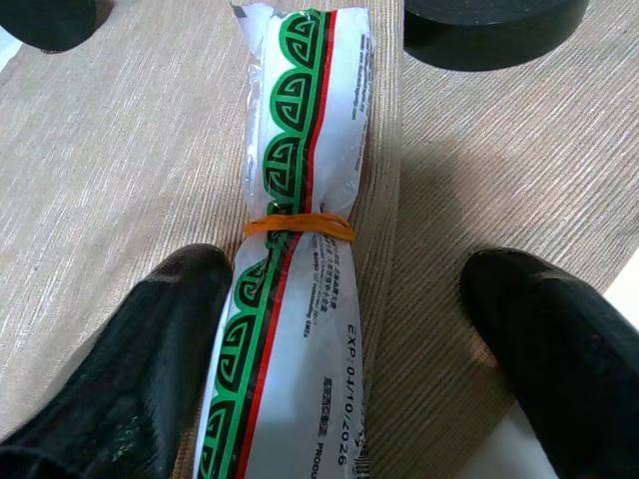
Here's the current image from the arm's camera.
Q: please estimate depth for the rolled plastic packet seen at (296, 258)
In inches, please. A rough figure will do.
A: about 3 inches
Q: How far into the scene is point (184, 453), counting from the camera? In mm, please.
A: about 84 millimetres
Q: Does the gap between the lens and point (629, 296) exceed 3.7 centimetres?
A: yes
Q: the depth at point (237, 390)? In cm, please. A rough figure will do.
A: about 7 centimetres
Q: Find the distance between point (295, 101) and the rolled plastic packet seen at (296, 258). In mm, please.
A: about 38 millimetres
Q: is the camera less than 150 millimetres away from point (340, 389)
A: yes
